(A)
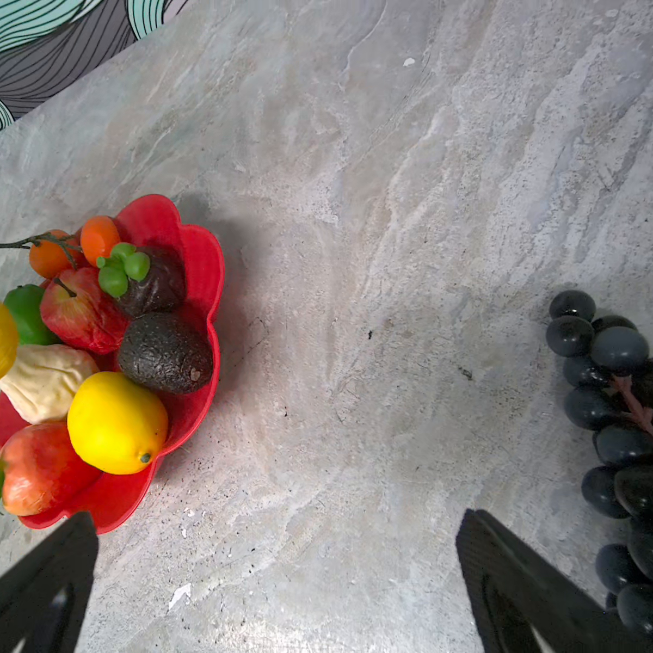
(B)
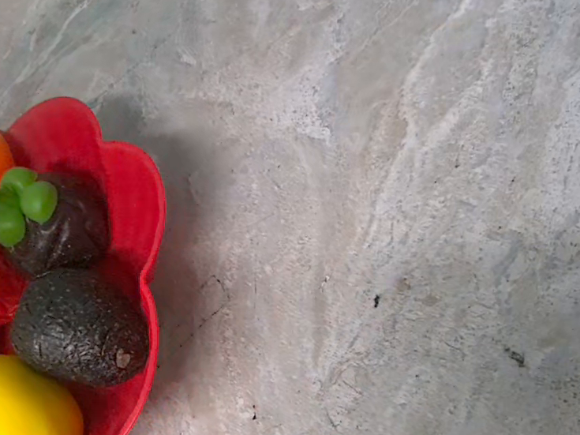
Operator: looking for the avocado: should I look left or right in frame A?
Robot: Left.
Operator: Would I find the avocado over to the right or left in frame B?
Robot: Left.
